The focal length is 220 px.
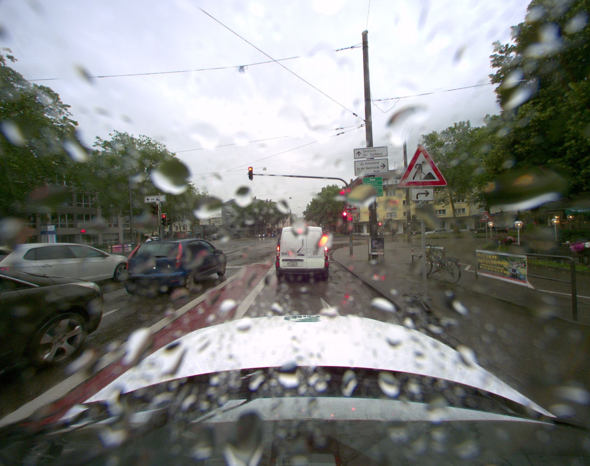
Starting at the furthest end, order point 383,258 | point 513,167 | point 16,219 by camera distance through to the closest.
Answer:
1. point 16,219
2. point 513,167
3. point 383,258

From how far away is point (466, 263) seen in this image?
6062 millimetres

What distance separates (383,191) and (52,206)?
48.4 metres

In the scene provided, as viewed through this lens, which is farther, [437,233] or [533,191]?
[437,233]

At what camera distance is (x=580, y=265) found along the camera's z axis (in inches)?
370

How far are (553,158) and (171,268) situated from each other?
64.0ft

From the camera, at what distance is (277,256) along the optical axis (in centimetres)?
704

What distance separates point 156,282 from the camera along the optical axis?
17.9ft

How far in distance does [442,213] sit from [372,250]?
2001 inches

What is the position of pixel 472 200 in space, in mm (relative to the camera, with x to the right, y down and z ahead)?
(31845, -5693, 40592)

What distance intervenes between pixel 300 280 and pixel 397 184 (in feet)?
13.7

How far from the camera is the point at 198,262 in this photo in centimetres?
638

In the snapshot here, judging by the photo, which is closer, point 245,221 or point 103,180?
point 103,180

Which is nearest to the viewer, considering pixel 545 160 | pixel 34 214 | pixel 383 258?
pixel 383 258

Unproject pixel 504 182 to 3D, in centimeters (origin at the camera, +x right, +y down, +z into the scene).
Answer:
(1714, -404, 1838)

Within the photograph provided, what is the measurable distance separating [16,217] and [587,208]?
195 ft

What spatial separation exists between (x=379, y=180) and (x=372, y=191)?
655 mm

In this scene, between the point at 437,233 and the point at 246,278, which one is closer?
the point at 246,278

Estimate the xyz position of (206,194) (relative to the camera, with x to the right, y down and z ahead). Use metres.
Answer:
(-33.14, -13.00, 79.16)

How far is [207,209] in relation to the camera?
250 feet

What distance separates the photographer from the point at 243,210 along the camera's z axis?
251 ft

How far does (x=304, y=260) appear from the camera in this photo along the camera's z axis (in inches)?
273

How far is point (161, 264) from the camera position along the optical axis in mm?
5542
